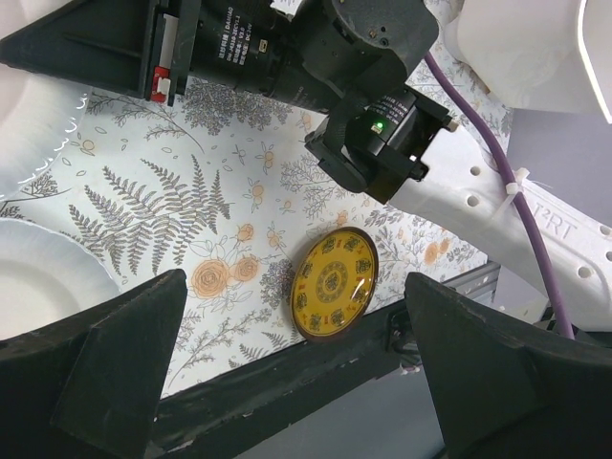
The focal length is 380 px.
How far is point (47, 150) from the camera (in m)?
0.230
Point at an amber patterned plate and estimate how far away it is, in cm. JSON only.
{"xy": [335, 282], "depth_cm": 48.2}
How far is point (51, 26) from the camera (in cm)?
20.9
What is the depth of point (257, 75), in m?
0.242
